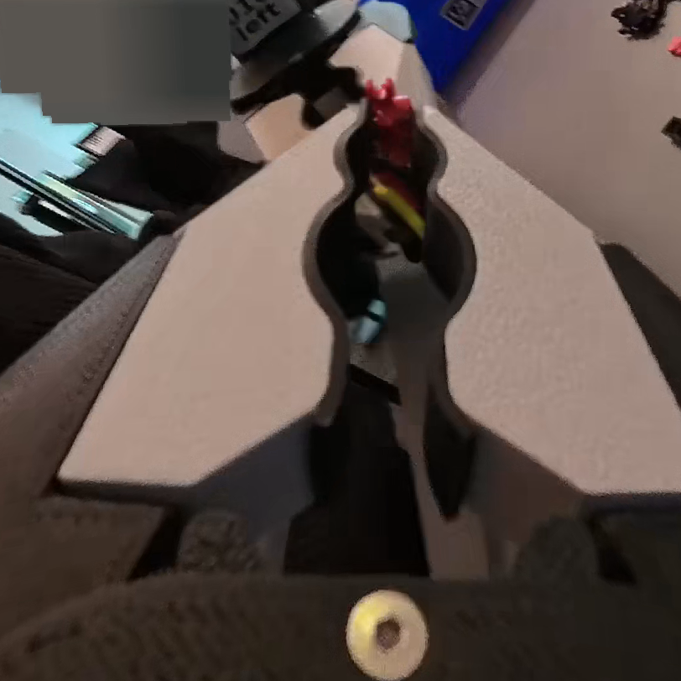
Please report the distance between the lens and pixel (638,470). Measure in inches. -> Approx. 2.7 inches
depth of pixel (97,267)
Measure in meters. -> Approx. 0.430 meters
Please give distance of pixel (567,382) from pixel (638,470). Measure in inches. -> Approx. 0.5 inches
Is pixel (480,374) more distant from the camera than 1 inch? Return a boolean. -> True
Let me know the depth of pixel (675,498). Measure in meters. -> Approx. 0.067 meters
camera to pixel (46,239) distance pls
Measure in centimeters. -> Approx. 44.5 centimeters
